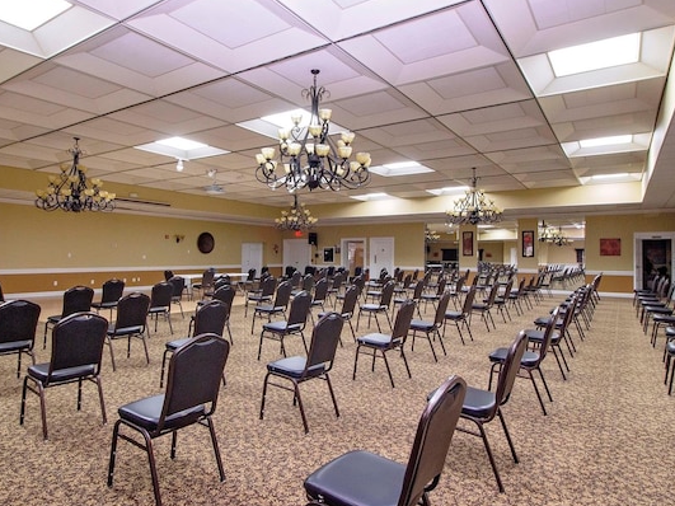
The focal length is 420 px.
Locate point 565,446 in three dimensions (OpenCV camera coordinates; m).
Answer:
(1.65, 1.41, 3.17)

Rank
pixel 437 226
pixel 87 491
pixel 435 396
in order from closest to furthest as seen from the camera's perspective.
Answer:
pixel 435 396
pixel 87 491
pixel 437 226

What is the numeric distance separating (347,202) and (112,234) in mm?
8310

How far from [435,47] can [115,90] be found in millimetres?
3814

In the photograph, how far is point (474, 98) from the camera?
5475mm

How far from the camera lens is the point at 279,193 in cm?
1359

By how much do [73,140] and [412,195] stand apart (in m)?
10.0

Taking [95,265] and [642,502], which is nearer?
[642,502]

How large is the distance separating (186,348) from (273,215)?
14.9 meters

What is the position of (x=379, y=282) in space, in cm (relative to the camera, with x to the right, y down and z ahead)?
(120, 88, 1251)

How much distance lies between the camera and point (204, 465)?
268 centimetres

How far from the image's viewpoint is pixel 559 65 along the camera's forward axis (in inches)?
196

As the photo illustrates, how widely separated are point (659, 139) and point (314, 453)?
6.30m

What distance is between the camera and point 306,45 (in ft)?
13.1

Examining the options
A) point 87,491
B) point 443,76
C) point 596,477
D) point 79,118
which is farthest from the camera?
point 79,118

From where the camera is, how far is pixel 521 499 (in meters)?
2.48

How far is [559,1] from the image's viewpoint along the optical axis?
341 cm

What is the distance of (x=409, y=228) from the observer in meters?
17.8

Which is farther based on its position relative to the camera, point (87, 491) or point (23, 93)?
point (23, 93)

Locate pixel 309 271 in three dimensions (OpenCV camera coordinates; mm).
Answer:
(-1066, 687, 15599)

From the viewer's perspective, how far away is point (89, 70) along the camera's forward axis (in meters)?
4.44

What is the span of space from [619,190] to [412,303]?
1029 centimetres

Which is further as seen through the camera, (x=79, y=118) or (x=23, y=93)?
(x=79, y=118)
